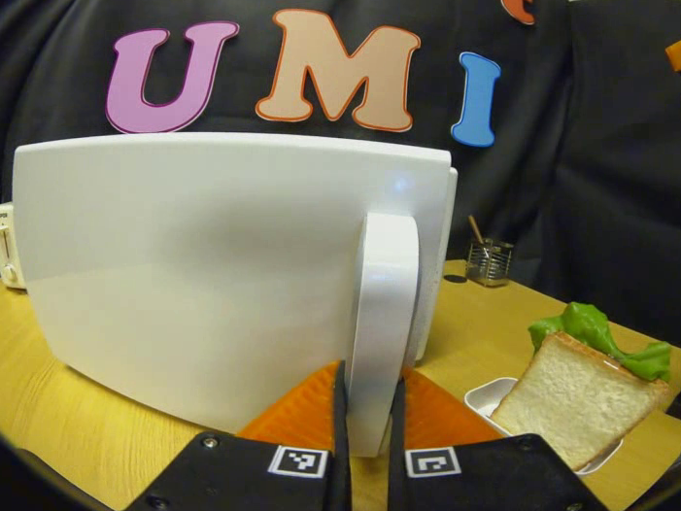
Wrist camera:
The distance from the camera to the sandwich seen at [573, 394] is 6.0 inches.
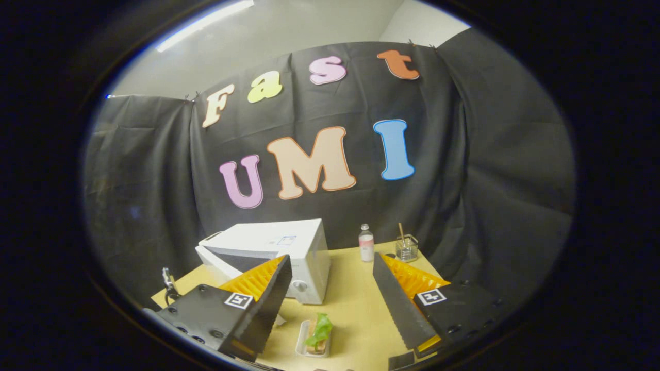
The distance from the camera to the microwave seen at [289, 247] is 16.0 inches.
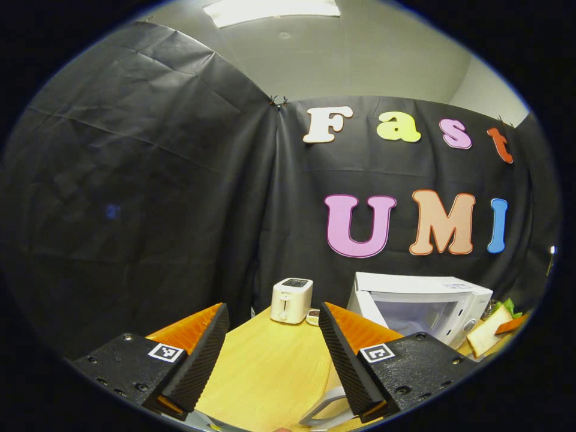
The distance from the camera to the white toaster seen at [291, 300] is 21.8 inches.
